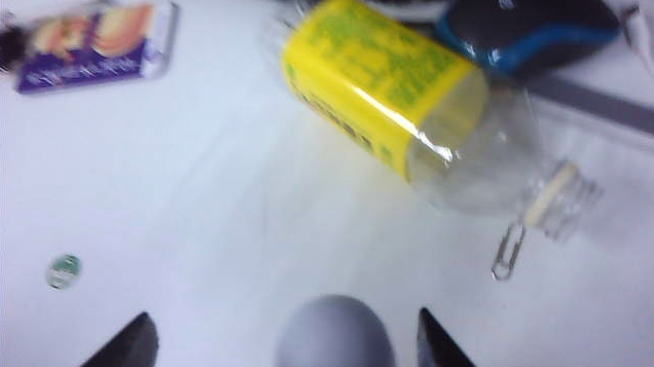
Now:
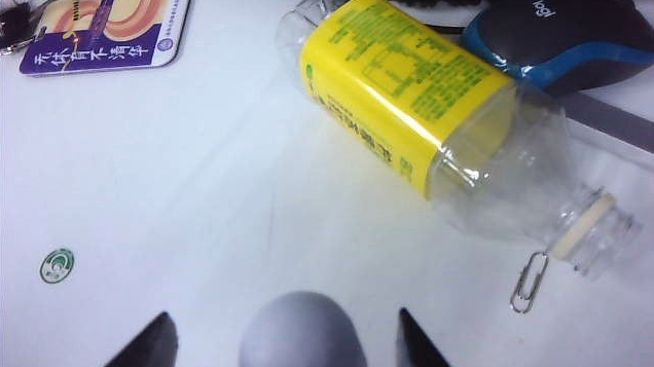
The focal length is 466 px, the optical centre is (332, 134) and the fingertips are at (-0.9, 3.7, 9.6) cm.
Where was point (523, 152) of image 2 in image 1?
[494, 132]
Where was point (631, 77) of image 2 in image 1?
[590, 57]
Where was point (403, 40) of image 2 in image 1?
[376, 37]
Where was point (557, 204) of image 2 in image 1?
[528, 176]
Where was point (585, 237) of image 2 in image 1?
[553, 205]
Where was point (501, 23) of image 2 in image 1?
[468, 16]
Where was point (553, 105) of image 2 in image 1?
[517, 87]
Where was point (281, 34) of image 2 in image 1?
[262, 38]
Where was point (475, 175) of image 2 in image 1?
[450, 156]
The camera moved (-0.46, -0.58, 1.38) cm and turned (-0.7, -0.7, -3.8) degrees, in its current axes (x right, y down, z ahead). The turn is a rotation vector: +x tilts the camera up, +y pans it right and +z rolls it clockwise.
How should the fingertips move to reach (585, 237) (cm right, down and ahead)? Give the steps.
In image 1: (553, 205)
Lens distortion: small
Without the rotation = (553, 205) rotated by (0.7, 0.7, 3.8) degrees = (555, 214)
Shift in x = 555 - 585 = -30 px
Pixels from centre = 555 - 332 = 223 px
Depth = (focal length × move right - pixels from centre × move ahead) / shift = (466 × (-0.46) - 223 × 1.38) / (-30) = (-214.36 - 307.74) / (-30) = -522.1 / (-30) = 17.4 cm
Right of the camera = (x - centre x) × depth / focal length = (585 - 332) × 17.4 / 466 = 9.4 cm
Down from the camera = (y - centre y) × depth / focal length = (237 - 134) × 17.4 / 466 = 3.8 cm
From the fingertips = (right, down, depth) - fingertips = (9.4, 3.8, 17.4) - (-0.9, 3.7, 9.6) = (10.3, 0.1, 7.8) cm
Between the fingers? no
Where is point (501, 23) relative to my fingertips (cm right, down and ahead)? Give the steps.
In image 1: (468, 16)
Lens distortion: small
Without the rotation = (468, 16) rotated by (0.7, 0.7, 3.8) degrees = (482, 19)
Shift in x = 482 - 501 = -19 px
Pixels from centre = 482 - 332 = 150 px
Depth = (focal length × move right - pixels from centre × move ahead) / shift = (466 × (-0.46) - 150 × 1.38) / (-19) = (-214.36 - 207) / (-19) = -421.36 / (-19) = 22.2 cm
Right of the camera = (x - centre x) × depth / focal length = (501 - 332) × 22.2 / 466 = 8.1 cm
Down from the camera = (y - centre y) × depth / focal length = (23 - 134) × 22.2 / 466 = -5.3 cm
From the fingertips = (right, down, depth) - fingertips = (8.1, -5.3, 22.2) - (-0.9, 3.7, 9.6) = (9.0, -9.0, 12.6) cm
Between the fingers? no
